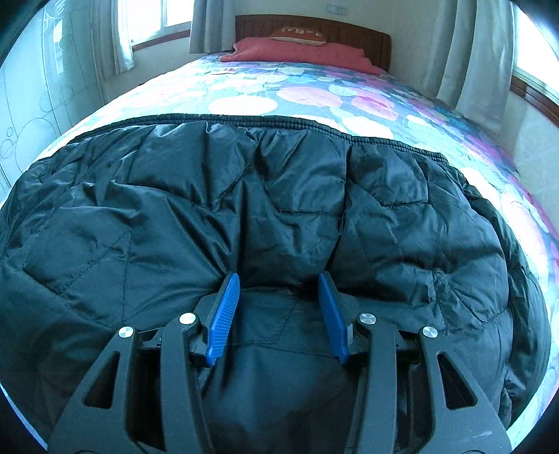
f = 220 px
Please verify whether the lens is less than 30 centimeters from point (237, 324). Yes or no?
Yes.
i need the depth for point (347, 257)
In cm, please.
Close to 12.7 centimeters.
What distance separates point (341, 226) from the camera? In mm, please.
I'd say 134 millimeters.
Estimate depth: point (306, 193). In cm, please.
About 13.6 centimeters from the camera.
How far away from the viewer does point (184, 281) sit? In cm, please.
Maybe 10.9 centimeters.
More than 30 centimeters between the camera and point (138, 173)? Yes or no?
No.
